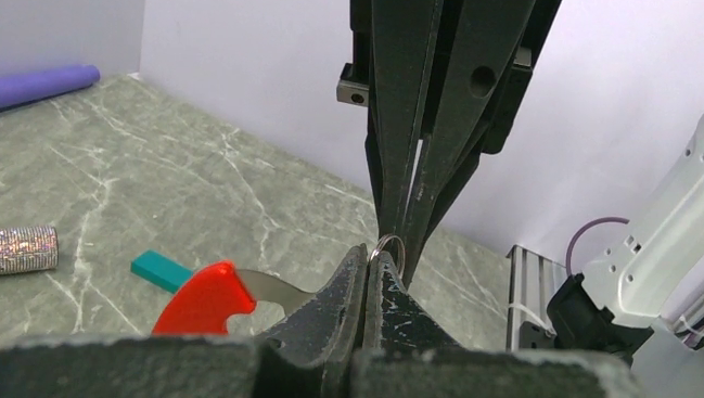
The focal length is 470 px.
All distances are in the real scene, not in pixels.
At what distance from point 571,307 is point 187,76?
2.280 ft

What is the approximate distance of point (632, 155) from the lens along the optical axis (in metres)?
0.64

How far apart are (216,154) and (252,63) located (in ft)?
0.57

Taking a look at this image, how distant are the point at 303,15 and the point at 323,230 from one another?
327 mm

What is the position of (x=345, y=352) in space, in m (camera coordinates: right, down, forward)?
(-0.001, 0.024, 0.073)

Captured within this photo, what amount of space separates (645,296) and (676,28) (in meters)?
0.38

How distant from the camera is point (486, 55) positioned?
14.0 centimetres

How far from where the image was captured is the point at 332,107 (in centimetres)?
75.5

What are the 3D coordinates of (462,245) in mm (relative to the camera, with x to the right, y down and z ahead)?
(171, 72, 708)

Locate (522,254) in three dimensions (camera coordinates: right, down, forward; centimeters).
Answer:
(27.7, 9.0, 73.7)

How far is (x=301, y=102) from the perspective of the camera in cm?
76.9

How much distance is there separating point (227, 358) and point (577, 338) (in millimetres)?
465

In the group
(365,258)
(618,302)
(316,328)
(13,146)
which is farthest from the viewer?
(13,146)

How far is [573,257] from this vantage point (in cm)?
73.4

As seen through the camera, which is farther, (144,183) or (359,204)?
(359,204)

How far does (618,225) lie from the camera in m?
0.69

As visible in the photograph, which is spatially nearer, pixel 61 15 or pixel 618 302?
pixel 618 302

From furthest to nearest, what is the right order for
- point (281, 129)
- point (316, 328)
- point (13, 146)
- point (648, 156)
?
point (281, 129) > point (648, 156) > point (13, 146) > point (316, 328)

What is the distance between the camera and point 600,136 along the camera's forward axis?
2.104 feet

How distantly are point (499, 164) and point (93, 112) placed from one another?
59.1 cm

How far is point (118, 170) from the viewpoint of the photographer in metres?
0.59

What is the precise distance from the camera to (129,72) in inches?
32.54

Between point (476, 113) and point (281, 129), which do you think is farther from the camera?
point (281, 129)
